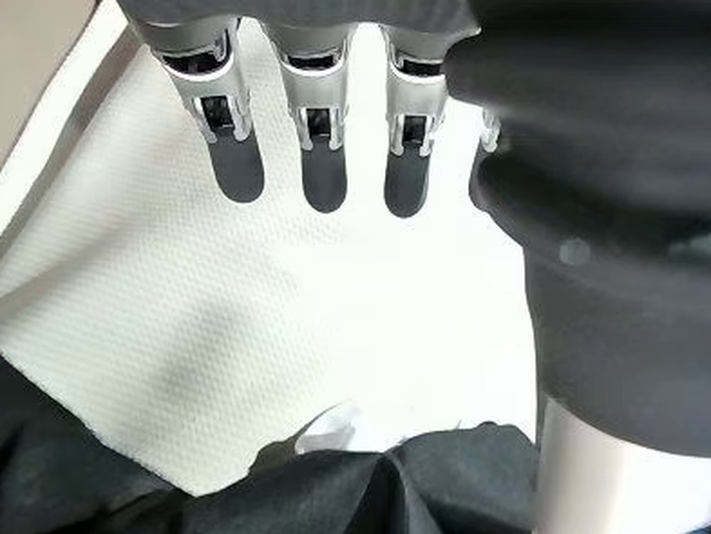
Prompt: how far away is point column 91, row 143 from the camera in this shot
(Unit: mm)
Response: Maybe 336 mm.

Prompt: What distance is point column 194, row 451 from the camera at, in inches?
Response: The depth is 10.1 in.

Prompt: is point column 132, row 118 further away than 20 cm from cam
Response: yes

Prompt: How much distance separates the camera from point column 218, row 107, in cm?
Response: Somewhere near 16.1 cm.

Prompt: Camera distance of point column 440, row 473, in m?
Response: It's about 0.225 m away.

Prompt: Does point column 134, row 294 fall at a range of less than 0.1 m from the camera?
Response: no

